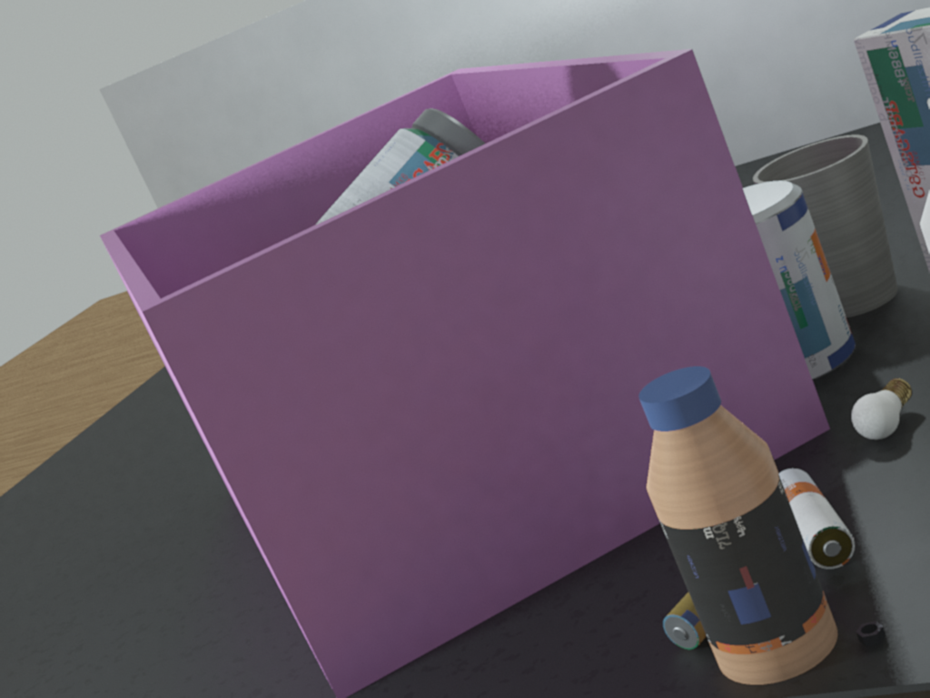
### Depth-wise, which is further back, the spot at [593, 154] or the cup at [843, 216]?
Of the pair the spot at [593, 154] and the cup at [843, 216], the one farther out is the cup at [843, 216].

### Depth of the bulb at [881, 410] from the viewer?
From the lens, the bulb at [881, 410] is about 0.709 metres away.

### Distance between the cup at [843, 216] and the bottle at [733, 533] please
distance from the cup at [843, 216] to the bottle at [733, 533] is roughly 0.378 metres

